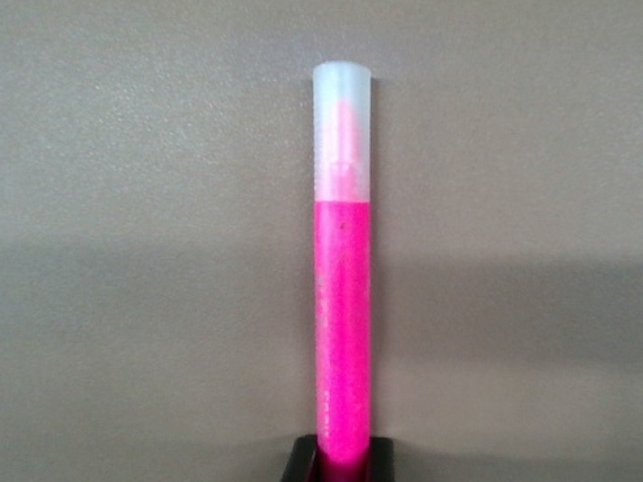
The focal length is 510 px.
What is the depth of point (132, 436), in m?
0.160
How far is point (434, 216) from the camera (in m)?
0.144
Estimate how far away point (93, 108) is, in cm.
14.6
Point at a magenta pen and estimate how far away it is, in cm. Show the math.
Location: (341, 83)
Opposite edges: (316, 297), (369, 297)
Size in the image = 369 - 316 = 53 px
True size ≈ 1.5 cm
Distance = focal length * true size / size in the image = 510 * 1.5 / 53 = 14.4 cm
